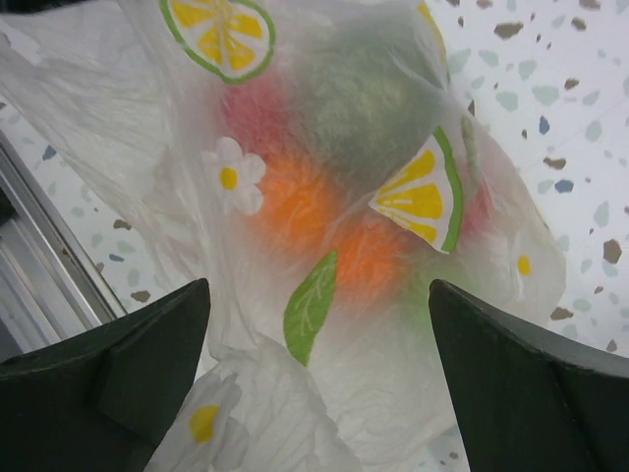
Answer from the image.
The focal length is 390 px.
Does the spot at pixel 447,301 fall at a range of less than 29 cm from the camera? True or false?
True.
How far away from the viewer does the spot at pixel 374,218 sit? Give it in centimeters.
33.1 cm.
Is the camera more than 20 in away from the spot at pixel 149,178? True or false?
False.
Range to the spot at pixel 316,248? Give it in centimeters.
33.8 cm.
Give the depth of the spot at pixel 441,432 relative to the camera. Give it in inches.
13.7 in.
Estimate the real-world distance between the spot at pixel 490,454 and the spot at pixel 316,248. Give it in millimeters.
253 mm.
